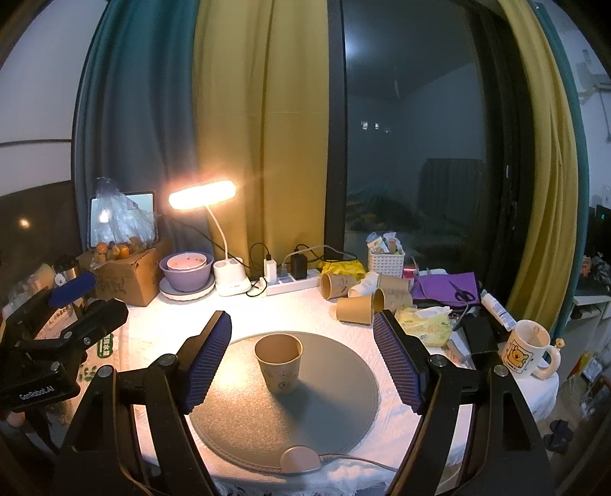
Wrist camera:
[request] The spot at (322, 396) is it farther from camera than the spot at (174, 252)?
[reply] no
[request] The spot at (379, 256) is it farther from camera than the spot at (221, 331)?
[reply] yes
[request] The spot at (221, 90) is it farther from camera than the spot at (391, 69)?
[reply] no
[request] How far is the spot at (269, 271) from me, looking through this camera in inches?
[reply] 25.9 inches
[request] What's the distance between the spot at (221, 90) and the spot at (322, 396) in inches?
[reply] 27.9 inches
